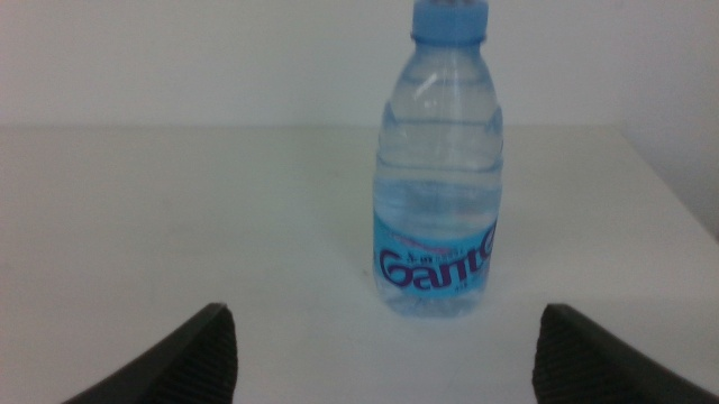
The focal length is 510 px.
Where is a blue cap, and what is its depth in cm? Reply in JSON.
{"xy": [451, 20], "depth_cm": 19.4}
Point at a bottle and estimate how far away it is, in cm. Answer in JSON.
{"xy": [438, 172], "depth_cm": 22.7}
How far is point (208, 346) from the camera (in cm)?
10.2
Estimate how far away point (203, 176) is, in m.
0.43
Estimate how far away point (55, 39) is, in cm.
47.6
